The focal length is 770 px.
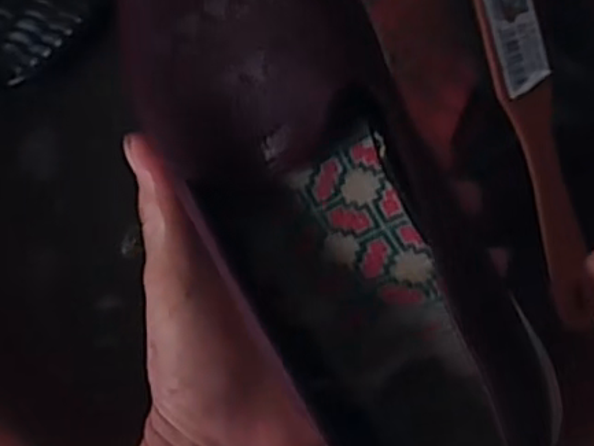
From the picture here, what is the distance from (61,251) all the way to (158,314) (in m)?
0.192

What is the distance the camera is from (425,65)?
43.8 centimetres

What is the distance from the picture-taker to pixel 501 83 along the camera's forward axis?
1.345ft

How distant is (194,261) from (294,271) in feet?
0.119

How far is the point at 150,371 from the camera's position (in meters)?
0.281

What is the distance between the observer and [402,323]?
268 mm

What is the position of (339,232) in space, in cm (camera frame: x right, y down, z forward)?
(1.6, 0.3, 27.2)

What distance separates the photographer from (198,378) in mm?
275

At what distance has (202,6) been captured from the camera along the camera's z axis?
0.256 meters

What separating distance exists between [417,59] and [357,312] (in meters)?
0.215

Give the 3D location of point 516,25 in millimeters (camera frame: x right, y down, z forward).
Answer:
(118, -106, 403)

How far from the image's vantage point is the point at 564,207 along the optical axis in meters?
0.427

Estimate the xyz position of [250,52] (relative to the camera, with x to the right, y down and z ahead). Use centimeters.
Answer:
(-1.5, -5.7, 25.4)

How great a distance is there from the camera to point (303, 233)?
278 mm

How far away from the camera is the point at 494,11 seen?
1.314 ft

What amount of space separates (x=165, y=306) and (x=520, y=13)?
0.829 feet
